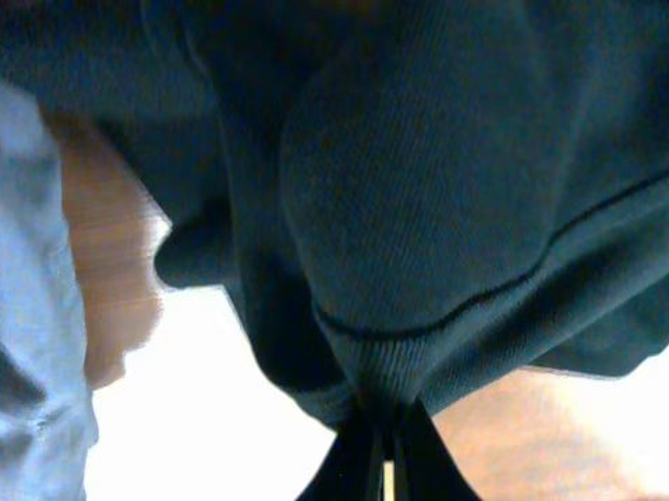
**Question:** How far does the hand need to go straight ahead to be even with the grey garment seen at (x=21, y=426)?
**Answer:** 3.8 cm from the fingertips.

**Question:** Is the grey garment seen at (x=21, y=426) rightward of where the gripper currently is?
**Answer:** no

